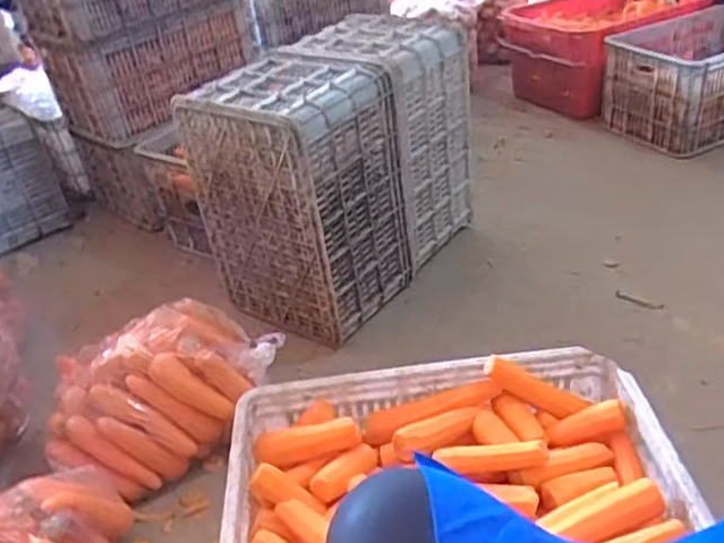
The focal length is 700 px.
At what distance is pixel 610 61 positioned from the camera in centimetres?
225.7

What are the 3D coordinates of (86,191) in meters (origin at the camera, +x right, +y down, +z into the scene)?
(-0.909, -0.265, 2.327)

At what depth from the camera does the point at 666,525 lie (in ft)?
2.421

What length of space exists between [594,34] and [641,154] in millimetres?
633

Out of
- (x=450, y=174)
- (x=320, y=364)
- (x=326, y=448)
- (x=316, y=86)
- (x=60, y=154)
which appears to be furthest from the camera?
(x=60, y=154)

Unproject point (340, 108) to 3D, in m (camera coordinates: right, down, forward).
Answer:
(-0.041, -0.312, 1.347)

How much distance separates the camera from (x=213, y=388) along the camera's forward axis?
1180mm

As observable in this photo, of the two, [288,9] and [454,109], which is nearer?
[454,109]

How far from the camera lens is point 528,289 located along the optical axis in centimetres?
159.3

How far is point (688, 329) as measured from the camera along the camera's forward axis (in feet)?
4.524

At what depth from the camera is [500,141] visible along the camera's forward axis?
2493 mm

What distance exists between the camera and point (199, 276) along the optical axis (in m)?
1.979

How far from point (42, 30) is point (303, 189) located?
1.056 m

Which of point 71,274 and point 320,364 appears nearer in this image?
point 320,364

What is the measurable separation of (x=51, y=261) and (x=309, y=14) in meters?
1.229

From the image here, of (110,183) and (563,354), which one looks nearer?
(563,354)

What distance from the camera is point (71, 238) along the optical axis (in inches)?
84.89

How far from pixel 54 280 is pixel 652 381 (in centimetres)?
173.8

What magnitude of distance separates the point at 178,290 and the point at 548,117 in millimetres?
1409

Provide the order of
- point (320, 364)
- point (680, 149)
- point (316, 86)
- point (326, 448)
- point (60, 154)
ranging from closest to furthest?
point (326, 448) → point (316, 86) → point (320, 364) → point (680, 149) → point (60, 154)

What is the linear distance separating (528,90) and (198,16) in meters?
1.261

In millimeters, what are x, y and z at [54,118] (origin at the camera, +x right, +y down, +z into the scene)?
(-981, -489, 2255)

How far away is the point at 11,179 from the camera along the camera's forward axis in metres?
2.030
